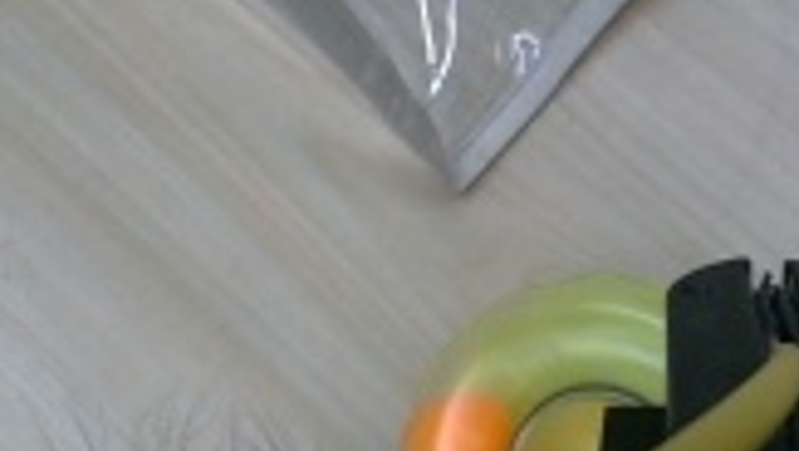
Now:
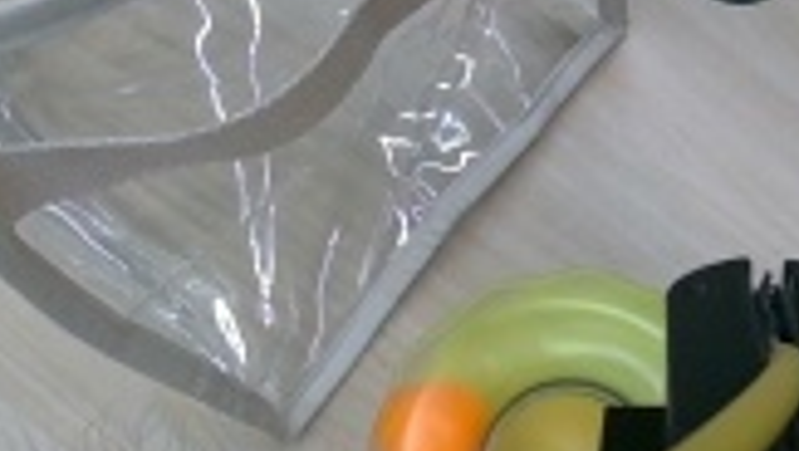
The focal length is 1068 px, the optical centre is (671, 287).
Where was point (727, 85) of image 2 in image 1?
out of view
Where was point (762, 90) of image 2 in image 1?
out of view
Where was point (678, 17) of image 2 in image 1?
out of view
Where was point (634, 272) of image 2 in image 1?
out of view
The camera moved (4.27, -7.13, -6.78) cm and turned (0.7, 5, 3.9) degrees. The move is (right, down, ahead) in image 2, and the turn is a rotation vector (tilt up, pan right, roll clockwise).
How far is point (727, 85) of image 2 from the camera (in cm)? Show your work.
In image 1: out of view, so can't triangulate
Depth ≈ 41.9 cm
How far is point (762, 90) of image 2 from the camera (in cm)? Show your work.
In image 1: out of view, so can't triangulate
Depth ≈ 42.1 cm
